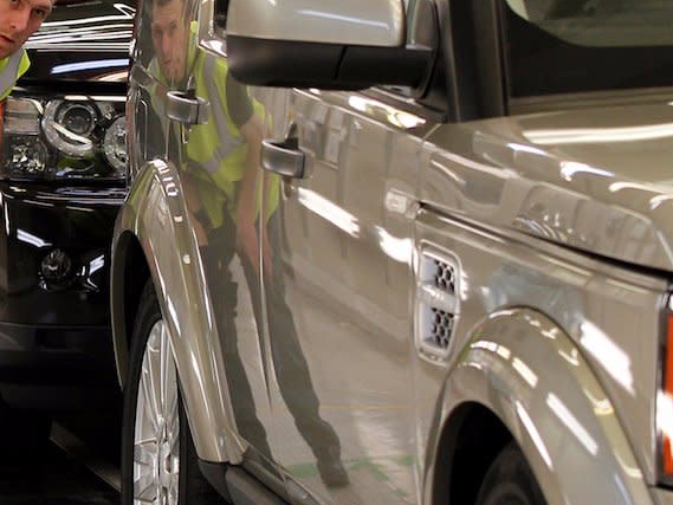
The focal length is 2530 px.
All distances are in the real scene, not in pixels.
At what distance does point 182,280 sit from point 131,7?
7.97 feet

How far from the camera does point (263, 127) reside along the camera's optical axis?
472 centimetres

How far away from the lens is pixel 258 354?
189 inches

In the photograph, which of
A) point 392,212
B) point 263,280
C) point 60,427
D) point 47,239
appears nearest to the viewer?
point 392,212

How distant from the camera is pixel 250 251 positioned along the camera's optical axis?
4793 mm

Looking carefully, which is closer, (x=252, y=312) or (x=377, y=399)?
(x=377, y=399)

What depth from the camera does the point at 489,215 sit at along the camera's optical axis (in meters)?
3.56

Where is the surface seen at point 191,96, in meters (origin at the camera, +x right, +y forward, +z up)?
(-0.31, 5.34, 0.33)

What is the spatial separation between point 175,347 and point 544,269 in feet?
6.60

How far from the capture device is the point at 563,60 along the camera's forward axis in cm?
384

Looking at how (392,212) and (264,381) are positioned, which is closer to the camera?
(392,212)

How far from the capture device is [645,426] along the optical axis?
307cm

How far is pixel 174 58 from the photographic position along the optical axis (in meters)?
5.54

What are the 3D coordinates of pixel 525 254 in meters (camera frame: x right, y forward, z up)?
(0.26, 3.43, 0.00)

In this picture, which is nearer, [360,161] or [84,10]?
[360,161]

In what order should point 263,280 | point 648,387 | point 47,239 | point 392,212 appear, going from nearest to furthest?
1. point 648,387
2. point 392,212
3. point 263,280
4. point 47,239

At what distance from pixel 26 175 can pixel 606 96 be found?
3.53 meters

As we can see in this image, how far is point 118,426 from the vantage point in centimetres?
886

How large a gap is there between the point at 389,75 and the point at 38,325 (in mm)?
3313

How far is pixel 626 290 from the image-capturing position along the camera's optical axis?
3.13 meters

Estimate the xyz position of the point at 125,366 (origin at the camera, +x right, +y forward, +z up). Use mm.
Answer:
(-491, 5912, -265)

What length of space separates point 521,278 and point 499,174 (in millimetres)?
183

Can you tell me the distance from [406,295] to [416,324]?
8cm
